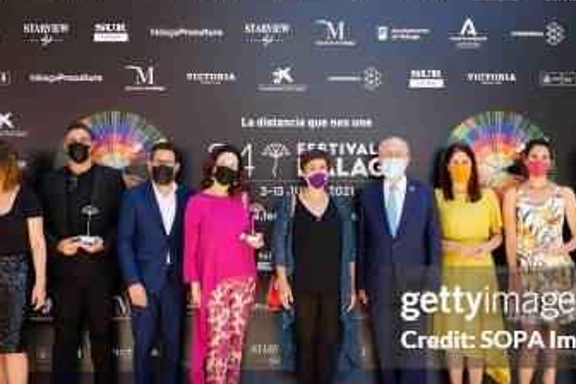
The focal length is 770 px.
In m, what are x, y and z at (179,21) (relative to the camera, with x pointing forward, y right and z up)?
(5.48, -0.77, 1.21)

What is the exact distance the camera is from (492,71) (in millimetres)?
5513

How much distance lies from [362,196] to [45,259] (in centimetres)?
206

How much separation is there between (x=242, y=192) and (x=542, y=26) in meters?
2.49

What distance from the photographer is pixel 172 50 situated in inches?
216

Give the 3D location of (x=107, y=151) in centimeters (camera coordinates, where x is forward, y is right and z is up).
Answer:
(545, -127, 28)

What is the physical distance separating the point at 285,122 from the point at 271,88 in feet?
0.86

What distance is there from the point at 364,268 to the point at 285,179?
2.91ft

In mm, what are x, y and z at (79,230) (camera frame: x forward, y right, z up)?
(4971, -1340, -249)

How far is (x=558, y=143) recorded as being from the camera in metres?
5.50

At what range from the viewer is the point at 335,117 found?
17.9ft

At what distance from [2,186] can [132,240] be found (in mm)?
855

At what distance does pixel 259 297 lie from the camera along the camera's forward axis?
216 inches

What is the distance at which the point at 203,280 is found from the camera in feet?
16.0

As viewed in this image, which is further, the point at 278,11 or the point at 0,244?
the point at 278,11

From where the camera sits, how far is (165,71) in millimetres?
5469

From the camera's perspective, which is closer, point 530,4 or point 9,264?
point 9,264

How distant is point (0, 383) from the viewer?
4819 millimetres

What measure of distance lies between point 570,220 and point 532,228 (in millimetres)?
275

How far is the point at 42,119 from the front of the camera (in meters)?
5.47
